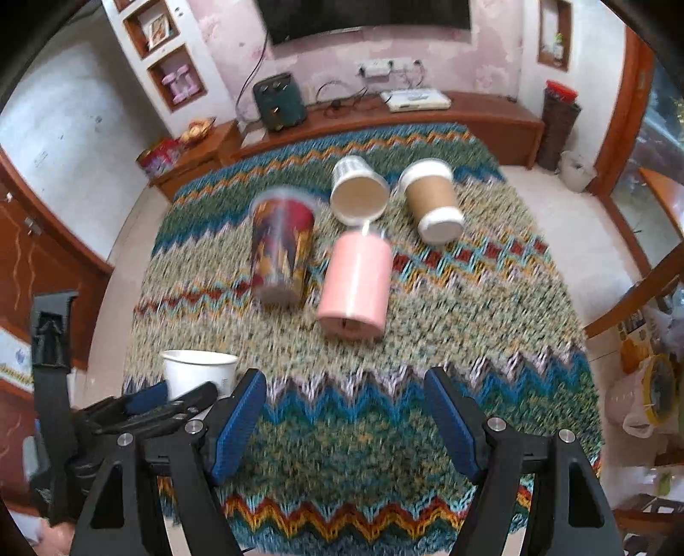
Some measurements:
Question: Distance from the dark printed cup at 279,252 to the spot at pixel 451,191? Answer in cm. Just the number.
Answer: 20.7

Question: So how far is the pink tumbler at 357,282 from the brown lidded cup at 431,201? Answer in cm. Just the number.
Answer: 13.1

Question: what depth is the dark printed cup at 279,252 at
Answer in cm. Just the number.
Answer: 26.1

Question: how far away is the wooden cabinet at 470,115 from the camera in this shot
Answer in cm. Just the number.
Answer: 96.1

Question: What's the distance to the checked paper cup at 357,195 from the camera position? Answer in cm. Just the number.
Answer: 30.3

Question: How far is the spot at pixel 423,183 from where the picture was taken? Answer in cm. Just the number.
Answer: 27.3

